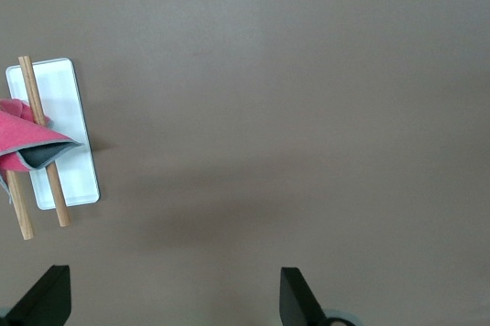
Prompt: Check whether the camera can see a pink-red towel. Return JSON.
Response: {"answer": true}

